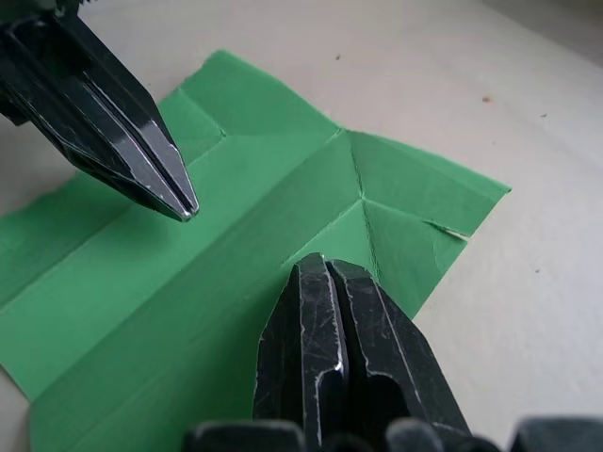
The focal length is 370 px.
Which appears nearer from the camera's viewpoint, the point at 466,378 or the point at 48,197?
the point at 466,378

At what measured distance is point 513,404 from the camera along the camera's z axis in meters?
0.101

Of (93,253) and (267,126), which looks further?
(267,126)

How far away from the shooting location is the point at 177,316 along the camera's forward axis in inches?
4.47

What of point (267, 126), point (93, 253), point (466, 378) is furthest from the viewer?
point (267, 126)

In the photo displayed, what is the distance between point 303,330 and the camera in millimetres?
63

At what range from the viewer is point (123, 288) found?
12.2 cm

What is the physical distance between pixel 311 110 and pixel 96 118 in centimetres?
8.6

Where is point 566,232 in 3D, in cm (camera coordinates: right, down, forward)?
(9.4, 0.3, 12.9)

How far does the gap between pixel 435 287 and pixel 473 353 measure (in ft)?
0.071

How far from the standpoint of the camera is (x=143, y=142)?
12.0 centimetres

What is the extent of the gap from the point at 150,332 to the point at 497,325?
106 millimetres

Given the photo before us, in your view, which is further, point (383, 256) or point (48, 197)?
point (48, 197)

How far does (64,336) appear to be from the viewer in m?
0.114

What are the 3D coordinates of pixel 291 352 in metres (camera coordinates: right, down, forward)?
(-0.002, 0.022, 0.061)

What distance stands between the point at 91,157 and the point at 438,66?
166 millimetres

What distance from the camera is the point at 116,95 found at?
0.393ft

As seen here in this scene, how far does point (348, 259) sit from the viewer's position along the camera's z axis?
0.116 metres

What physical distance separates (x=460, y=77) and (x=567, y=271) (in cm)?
10.8

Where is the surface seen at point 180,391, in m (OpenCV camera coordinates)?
(-0.033, 0.046, 0.101)

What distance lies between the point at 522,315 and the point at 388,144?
0.076 meters

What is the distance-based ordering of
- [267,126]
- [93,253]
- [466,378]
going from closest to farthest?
[466,378] < [93,253] < [267,126]

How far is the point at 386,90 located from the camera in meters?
0.175
